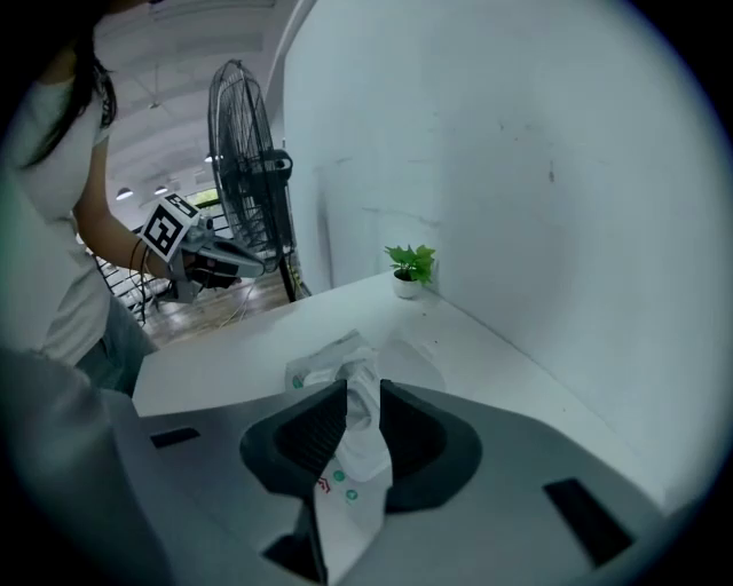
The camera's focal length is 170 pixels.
Depth of pixel <238, 247> from the viewer (m)? Round it.
0.25
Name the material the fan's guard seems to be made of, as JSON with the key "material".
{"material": "metal"}
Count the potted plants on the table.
One potted plant
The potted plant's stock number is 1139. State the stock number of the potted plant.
1139
depth from camera for the spot at <325, 366>
Report lengths in m. Round it.
0.16
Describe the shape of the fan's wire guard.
The fan's wire guard is round, though it is seen at an angle here.
